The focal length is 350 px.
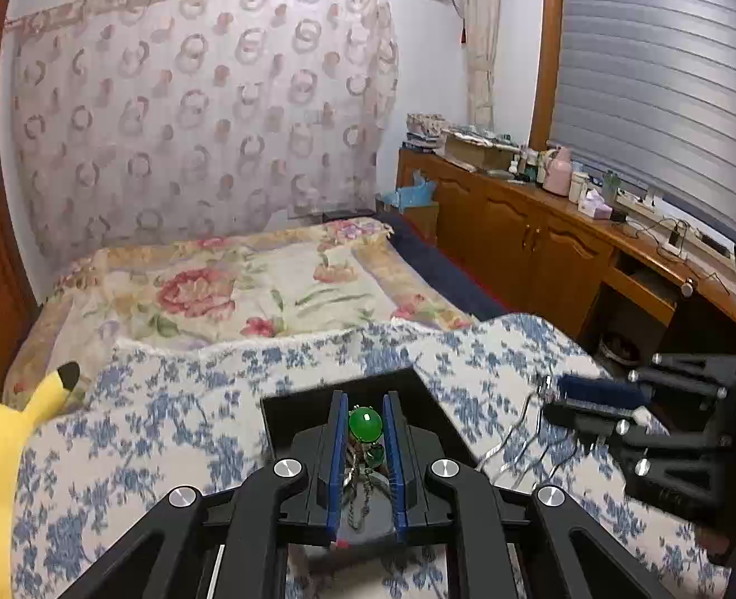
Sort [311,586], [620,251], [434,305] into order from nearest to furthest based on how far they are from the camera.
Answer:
1. [311,586]
2. [434,305]
3. [620,251]

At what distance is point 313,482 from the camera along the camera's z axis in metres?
0.072

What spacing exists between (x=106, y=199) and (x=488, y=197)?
2.052 metres

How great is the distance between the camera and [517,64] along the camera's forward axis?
157.9 centimetres

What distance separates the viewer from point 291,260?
3.819 feet

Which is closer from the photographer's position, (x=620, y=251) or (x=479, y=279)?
(x=620, y=251)

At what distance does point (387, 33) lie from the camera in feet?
5.456

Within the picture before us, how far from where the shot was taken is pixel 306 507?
6.4 centimetres

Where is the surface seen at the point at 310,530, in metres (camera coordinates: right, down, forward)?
(-0.012, 0.047, 0.059)

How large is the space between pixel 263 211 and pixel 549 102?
182.6 centimetres

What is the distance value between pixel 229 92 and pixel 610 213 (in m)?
1.978

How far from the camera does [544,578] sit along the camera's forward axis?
0.139 ft

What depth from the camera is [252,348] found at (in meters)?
0.752

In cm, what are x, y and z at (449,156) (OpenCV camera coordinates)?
(46.2, -82.2, 181.4)

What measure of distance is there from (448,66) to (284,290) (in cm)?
200.9

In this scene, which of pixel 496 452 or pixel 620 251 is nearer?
pixel 496 452

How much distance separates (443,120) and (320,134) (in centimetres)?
85.2

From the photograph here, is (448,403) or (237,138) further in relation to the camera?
(237,138)

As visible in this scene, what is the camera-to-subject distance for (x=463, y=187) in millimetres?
1739

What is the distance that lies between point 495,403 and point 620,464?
0.705ft

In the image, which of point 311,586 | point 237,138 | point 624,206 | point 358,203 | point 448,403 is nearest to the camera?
point 311,586

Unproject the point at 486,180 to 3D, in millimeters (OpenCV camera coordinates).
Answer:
(589, -598, 1574)

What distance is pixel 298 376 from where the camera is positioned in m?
0.341
